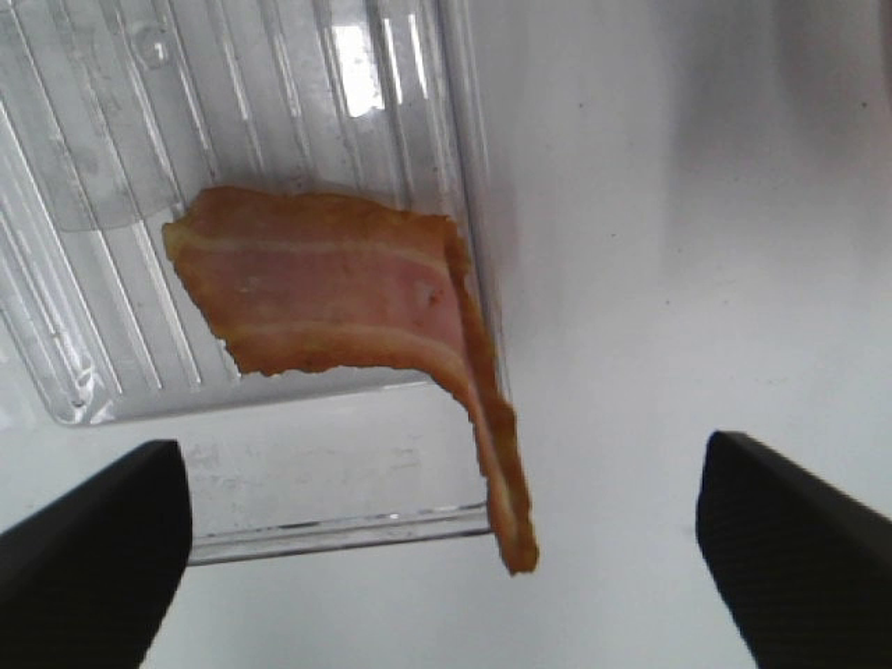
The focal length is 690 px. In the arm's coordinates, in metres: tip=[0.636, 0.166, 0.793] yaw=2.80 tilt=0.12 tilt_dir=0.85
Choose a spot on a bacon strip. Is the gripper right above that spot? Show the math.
Bacon strip: at (317, 282)
Spot straight below the gripper: (449, 346)
Gap right in the picture ≈ -0.032 m
Gap up in the picture ≈ 0.011 m
Picture right, in the arm's axes = (cos(yaw), sin(yaw)) = (cos(2.80), sin(2.80)) = (-0.942, 0.335)
Picture up, in the arm's axes = (-sin(yaw), cos(yaw)) = (-0.335, -0.942)
Move = gap right * picture right + gap up * picture up = -0.032 * (-0.942, 0.335) + 0.011 * (-0.335, -0.942) = (0.026, -0.021) m
New position = tip + move = (0.636, 0.166) + (0.026, -0.021) = (0.662, 0.145) m
Length of the move = sqrt(0.026^2 + (-0.021)^2) = 0.033 m
Lined up (within 0.02 m)? 0.033 >= 0.02, so no
